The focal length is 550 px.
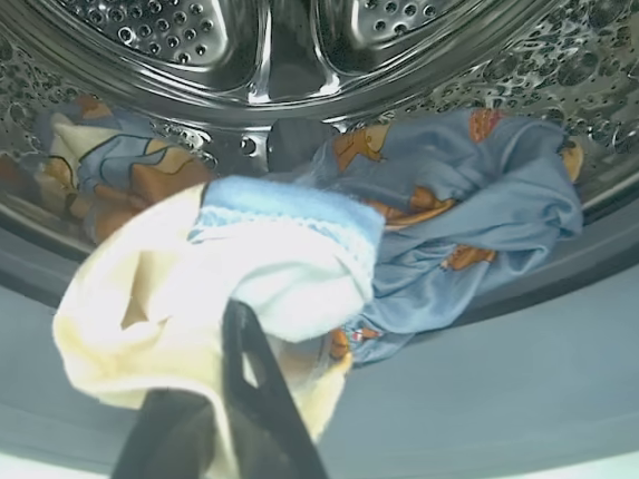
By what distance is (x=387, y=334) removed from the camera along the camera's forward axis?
22.4 centimetres

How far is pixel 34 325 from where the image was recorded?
202mm

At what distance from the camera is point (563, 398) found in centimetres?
19.2

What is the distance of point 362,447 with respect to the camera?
205 mm

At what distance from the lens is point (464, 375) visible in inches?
8.35

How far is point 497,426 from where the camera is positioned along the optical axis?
196 mm

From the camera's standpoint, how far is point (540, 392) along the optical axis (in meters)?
0.197

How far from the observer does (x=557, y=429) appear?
0.615 feet

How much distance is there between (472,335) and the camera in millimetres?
221
